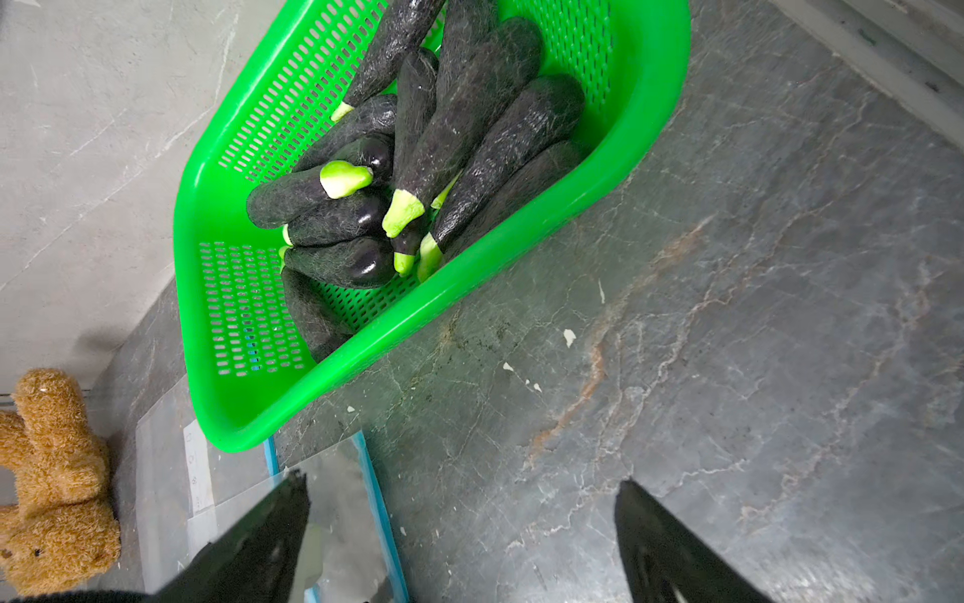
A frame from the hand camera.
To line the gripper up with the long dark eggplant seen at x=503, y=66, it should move 23 millimeters right and 118 millimeters up.
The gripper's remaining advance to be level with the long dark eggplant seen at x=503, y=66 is 193 millimeters.
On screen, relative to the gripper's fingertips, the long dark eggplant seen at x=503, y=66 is higher.
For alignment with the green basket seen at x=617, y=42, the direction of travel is right.
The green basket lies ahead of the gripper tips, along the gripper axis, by 121 millimeters.
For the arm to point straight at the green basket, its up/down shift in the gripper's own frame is 117 millimeters up.
